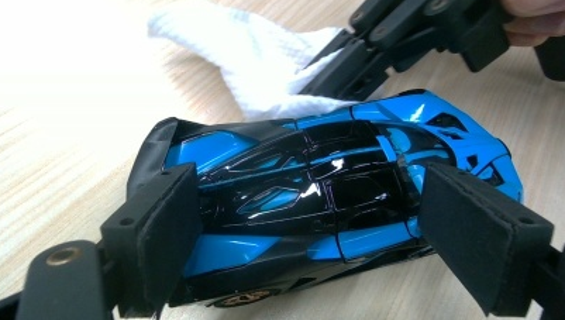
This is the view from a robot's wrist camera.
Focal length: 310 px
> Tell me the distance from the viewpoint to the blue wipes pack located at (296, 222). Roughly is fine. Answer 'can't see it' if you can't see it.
can't see it
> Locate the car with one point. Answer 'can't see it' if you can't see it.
(320, 205)
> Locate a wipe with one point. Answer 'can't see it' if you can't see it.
(257, 57)
